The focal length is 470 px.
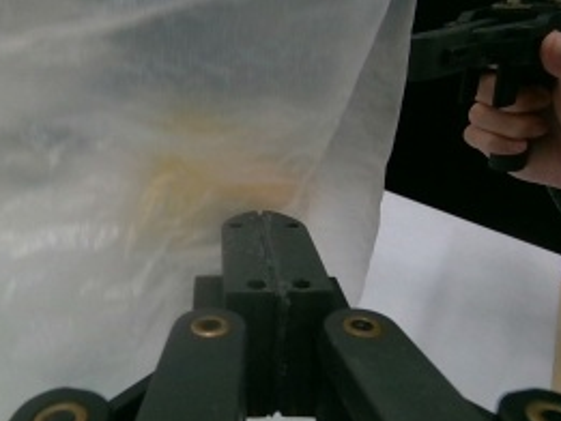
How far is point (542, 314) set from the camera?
0.462 metres

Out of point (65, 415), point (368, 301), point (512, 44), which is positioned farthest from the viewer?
point (368, 301)

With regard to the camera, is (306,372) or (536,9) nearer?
(306,372)

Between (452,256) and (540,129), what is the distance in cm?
20.9

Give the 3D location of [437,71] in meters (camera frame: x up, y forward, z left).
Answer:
(0.082, 0.292, -0.091)

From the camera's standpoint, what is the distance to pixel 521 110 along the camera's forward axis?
0.336m

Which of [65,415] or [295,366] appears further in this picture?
[295,366]

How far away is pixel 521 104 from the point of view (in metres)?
0.332

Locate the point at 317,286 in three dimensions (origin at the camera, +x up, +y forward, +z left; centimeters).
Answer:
(-1.3, 8.2, -0.6)

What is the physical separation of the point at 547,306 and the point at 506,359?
0.376 feet

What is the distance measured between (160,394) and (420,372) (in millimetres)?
34

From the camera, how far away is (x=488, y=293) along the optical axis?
474 mm

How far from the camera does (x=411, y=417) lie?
55mm

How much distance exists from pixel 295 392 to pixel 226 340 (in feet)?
0.071

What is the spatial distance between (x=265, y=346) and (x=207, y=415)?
2.8 cm

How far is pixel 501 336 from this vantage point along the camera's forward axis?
419 millimetres

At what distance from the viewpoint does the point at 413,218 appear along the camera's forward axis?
23.10 inches

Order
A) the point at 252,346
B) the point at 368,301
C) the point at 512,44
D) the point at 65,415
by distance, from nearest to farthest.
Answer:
the point at 65,415 < the point at 252,346 < the point at 512,44 < the point at 368,301

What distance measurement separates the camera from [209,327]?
2.85 inches

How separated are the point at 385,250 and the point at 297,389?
1.428 feet

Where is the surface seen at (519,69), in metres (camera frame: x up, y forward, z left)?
(0.087, 0.311, -0.145)

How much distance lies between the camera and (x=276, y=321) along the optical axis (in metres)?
0.080

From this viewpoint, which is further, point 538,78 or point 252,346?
point 538,78
